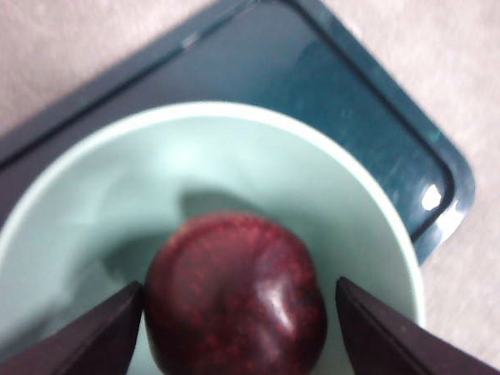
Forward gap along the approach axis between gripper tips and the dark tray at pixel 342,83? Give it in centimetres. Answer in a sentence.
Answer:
For the fingertips to be even with the dark tray at pixel 342,83, the arm must advance 10.1 cm.
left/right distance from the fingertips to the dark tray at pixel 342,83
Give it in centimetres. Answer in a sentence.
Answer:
With respect to the gripper tips, the lateral displacement of the dark tray at pixel 342,83 is 5.2 cm right.
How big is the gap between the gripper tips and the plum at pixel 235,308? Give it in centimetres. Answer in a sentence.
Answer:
The distance from the fingertips to the plum at pixel 235,308 is 2.9 cm.
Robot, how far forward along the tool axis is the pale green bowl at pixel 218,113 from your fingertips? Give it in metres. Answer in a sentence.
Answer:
The along-axis distance from the fingertips to the pale green bowl at pixel 218,113 works out to 0.017 m.
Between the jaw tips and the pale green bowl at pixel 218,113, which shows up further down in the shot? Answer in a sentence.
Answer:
In the shot, the jaw tips appear further down.
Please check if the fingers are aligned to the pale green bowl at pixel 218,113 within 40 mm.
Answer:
nope
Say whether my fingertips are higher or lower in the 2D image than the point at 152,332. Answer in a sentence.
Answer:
The fingertips are higher in the 2D image.
